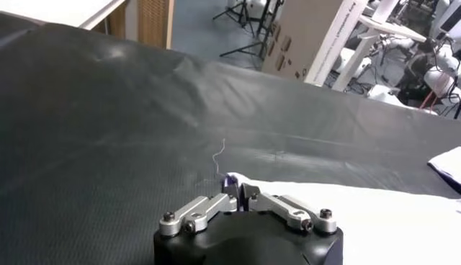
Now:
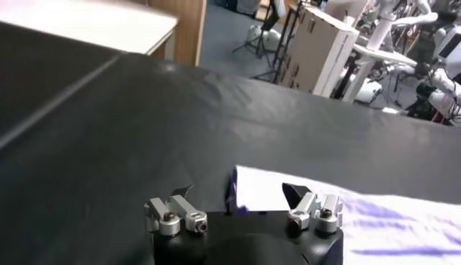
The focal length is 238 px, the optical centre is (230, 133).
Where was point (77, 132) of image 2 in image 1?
out of view
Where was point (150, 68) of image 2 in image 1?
[83, 50]
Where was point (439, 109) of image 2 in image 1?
[433, 88]
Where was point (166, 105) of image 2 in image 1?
[102, 130]
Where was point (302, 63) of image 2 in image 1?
[295, 37]
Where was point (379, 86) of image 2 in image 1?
[369, 61]
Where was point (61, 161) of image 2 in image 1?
out of view
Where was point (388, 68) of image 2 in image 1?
[384, 42]
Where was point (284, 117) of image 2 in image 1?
[303, 136]
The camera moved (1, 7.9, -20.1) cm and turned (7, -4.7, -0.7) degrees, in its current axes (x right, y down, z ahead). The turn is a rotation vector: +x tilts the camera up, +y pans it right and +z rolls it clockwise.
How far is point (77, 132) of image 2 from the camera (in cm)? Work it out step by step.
Same point in image 1: out of view, so can't triangulate
Depth ~ 34.5 cm
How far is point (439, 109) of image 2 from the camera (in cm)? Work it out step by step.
Same point in image 1: (433, 88)
Lens distortion: small
Corrected for the turn = (433, 88) rotated by (-7, 4.7, 0.7) degrees = (466, 118)
Parallax in x = 466 - 439 = 27 px
Pixels from centre = 466 - 230 = 236 px
Depth = (focal length * move right - pixels from centre * move ahead) / parallax = (238 * 1 - 236 * (-20.1)) / 27 = (238 - (-4743.6)) / 27 = 4981.6 / 27 = 184.5 cm
